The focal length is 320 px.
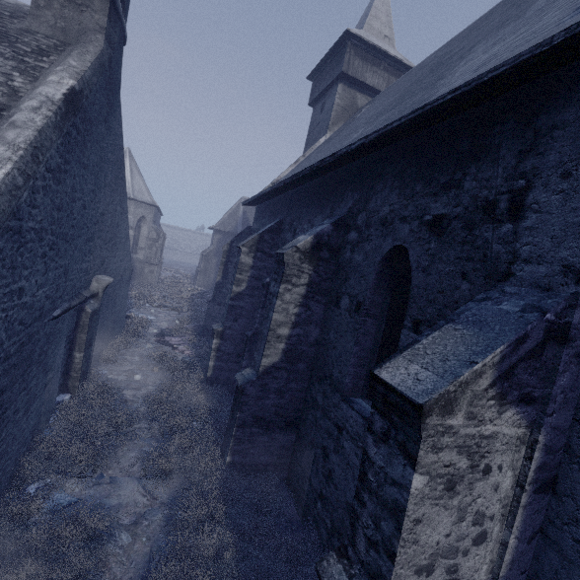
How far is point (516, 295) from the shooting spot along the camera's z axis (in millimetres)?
2969

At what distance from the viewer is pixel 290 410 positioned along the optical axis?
6801mm

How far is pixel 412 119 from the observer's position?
4385 millimetres

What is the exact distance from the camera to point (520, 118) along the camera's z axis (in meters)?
3.36

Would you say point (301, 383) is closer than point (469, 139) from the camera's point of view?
No

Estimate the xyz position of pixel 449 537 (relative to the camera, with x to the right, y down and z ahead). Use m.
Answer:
(1.30, 2.02, 2.59)

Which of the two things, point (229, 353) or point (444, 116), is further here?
point (229, 353)

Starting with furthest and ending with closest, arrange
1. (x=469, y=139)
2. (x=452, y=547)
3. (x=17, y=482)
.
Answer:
(x=17, y=482) > (x=469, y=139) > (x=452, y=547)

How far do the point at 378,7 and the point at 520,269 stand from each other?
1913 centimetres

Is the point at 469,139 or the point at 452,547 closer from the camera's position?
the point at 452,547

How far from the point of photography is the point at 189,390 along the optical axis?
980cm

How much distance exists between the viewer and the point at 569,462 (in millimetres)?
2774

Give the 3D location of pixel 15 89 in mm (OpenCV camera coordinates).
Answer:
(-4307, -3144, 4903)

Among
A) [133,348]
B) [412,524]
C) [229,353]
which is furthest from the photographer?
[133,348]

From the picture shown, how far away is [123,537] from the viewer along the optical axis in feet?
16.2

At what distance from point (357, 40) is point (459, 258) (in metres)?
15.3

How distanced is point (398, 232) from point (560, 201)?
2180 millimetres

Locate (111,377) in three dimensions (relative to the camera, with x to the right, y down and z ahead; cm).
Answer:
(-578, 283, 1018)

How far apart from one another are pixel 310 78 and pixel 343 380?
717 inches

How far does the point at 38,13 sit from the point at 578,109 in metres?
9.21

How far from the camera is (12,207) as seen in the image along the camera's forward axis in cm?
365

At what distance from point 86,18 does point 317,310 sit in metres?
7.72

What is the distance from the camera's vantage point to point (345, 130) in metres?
11.3
